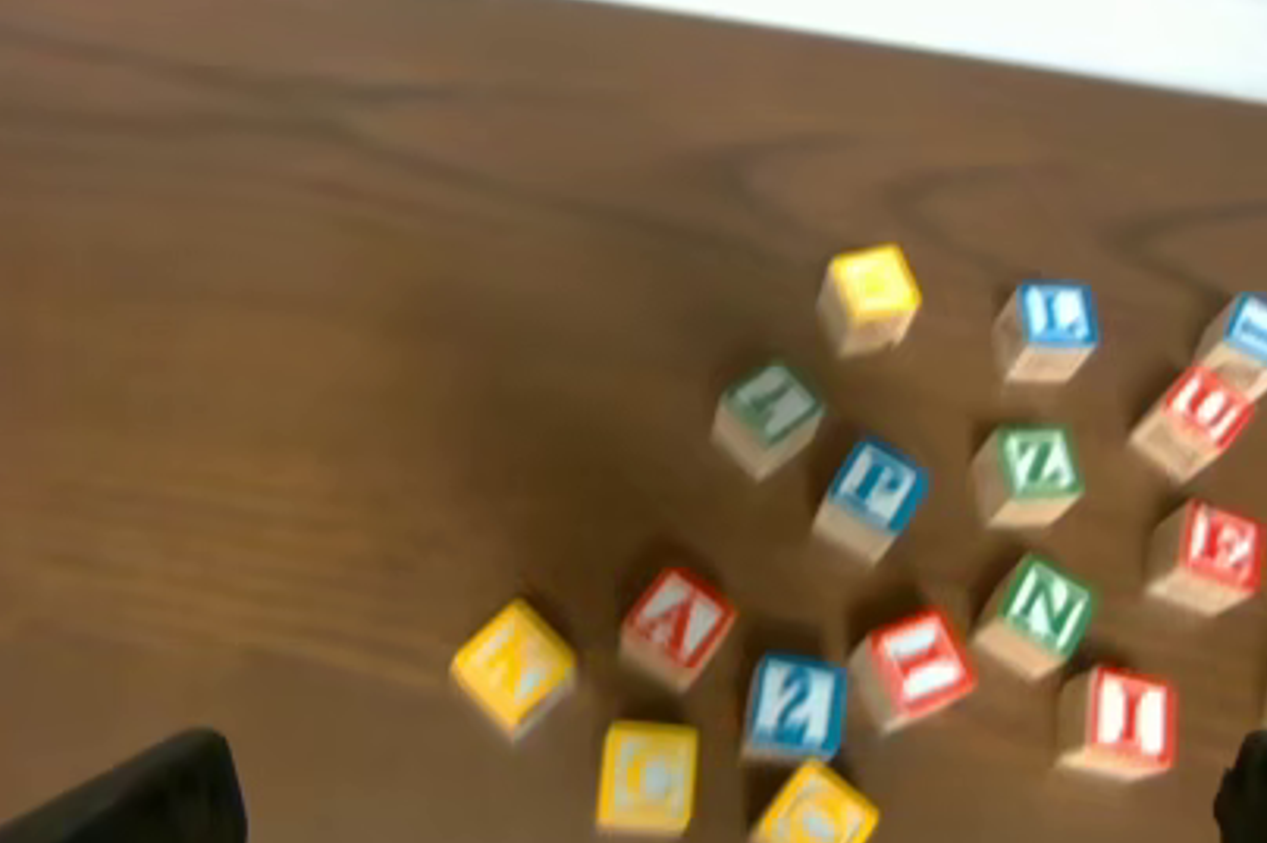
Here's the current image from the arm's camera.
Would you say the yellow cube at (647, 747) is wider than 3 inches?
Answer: no
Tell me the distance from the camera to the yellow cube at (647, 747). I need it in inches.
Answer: 13.1 inches
